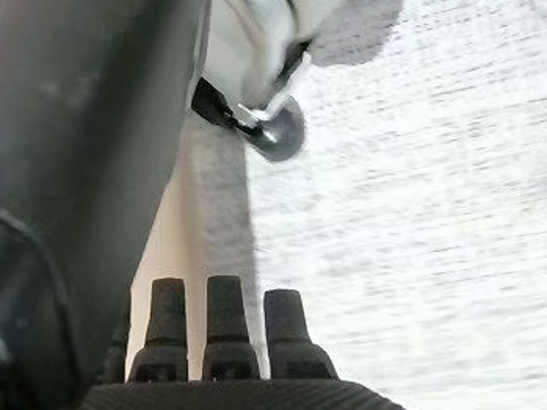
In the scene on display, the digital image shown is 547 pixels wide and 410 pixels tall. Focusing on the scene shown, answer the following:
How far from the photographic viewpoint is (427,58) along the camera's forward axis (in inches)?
21.33

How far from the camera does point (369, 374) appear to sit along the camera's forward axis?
1.669ft

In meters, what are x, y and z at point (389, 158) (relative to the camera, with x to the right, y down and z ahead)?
(0.112, -0.044, 0.532)

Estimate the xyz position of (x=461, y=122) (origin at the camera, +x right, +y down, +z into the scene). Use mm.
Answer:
(177, -77, 535)

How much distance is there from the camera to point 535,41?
1.765 feet

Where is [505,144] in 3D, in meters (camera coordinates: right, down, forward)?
(0.215, -0.054, 0.532)

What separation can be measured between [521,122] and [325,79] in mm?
187

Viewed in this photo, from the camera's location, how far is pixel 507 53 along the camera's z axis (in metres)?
0.538

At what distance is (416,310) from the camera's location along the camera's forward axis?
0.516m

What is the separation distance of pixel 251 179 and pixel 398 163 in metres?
0.146

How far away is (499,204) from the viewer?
528 mm

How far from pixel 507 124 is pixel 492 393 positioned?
26.3 centimetres

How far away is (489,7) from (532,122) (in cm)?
11.9

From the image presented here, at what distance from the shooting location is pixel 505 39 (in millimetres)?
539

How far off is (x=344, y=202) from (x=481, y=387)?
0.226m

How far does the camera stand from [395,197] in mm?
528

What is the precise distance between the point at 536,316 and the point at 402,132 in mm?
221

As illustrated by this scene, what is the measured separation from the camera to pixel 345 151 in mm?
533
